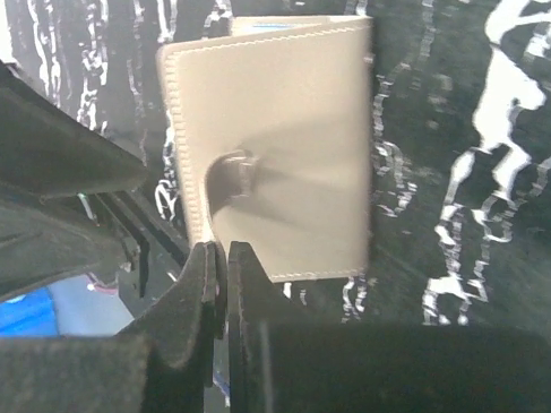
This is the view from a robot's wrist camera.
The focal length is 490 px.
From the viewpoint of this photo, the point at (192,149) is 0.18 m away.
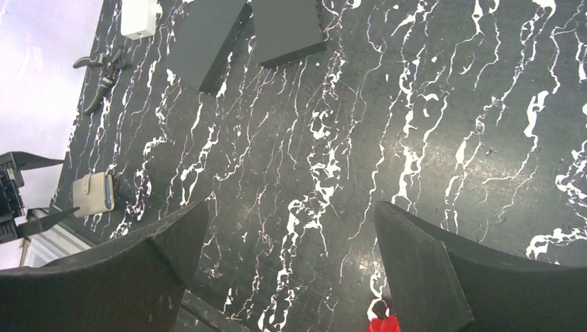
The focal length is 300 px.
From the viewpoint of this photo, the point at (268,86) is 0.47 m away.
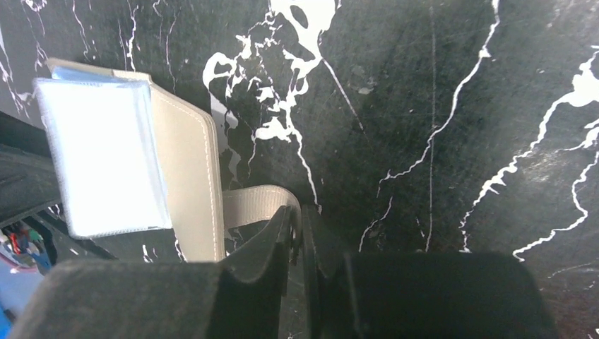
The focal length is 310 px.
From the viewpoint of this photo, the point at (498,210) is 0.11 m away.
